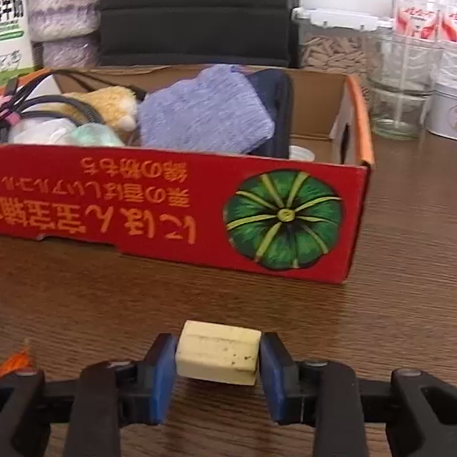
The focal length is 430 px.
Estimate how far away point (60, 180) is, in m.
0.23
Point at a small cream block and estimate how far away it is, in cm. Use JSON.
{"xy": [218, 352], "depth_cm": 13.5}
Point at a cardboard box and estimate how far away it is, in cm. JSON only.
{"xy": [279, 217], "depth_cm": 21.0}
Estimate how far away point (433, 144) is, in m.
0.42
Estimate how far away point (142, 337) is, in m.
0.20
